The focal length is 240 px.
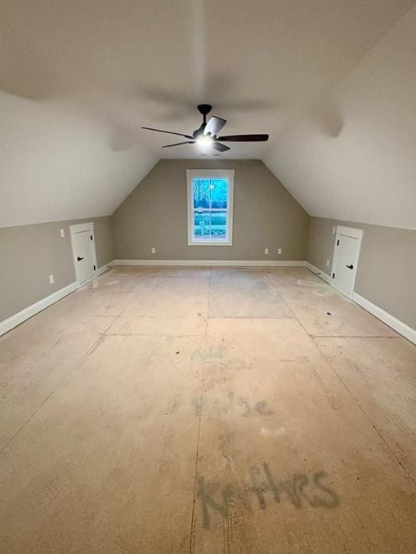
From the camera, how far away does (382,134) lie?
2.02 m

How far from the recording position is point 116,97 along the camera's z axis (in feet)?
7.32

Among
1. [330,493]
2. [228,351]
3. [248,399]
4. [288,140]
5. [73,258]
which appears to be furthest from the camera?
[73,258]

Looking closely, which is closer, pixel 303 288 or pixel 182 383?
pixel 182 383

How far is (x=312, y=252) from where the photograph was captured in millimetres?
5203

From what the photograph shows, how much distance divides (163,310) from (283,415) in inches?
82.3

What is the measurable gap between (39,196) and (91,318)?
1.66m

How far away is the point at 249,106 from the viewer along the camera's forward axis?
247cm

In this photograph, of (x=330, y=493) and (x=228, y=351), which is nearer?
(x=330, y=493)

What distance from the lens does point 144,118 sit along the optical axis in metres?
2.79

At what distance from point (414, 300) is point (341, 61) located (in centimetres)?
244

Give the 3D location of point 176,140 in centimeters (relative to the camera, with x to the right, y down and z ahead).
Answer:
(-49, -218, 366)

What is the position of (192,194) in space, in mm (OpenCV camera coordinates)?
(-348, -1877, 5296)

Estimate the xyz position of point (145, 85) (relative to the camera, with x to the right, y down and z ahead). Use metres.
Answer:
(-0.56, -1.71, 2.04)

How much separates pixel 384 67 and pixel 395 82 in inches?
5.2

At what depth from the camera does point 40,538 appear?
1.16 meters

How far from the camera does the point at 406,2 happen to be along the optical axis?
118 cm

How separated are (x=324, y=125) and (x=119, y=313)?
3434 millimetres

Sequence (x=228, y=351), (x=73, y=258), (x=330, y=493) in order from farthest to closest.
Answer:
(x=73, y=258) → (x=228, y=351) → (x=330, y=493)

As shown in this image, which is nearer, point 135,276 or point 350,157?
point 350,157

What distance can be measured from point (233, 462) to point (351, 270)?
3346 mm

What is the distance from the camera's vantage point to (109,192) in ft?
14.6

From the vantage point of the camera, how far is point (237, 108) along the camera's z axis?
2517 mm
